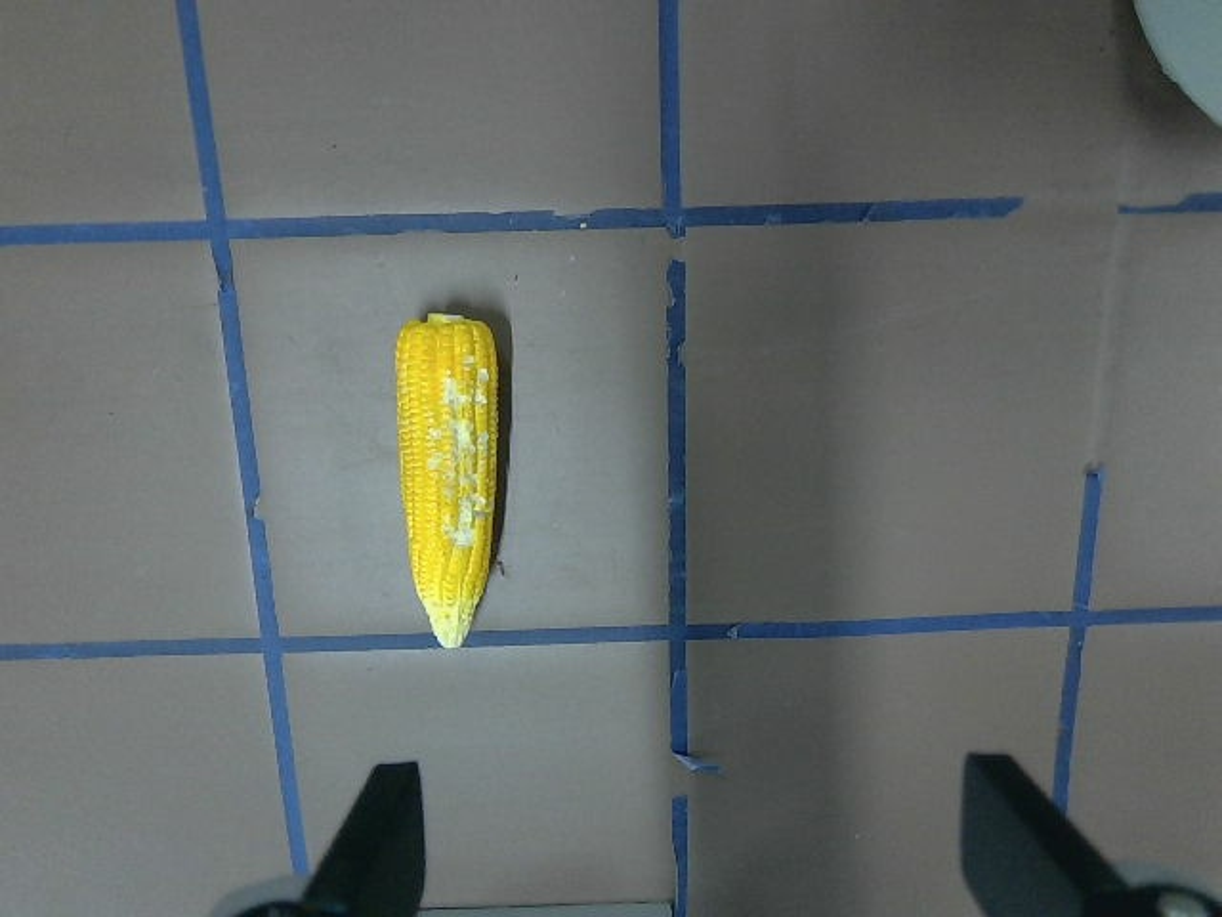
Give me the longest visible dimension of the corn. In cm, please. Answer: Maybe 18.0 cm.
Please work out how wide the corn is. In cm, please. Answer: About 4.7 cm.
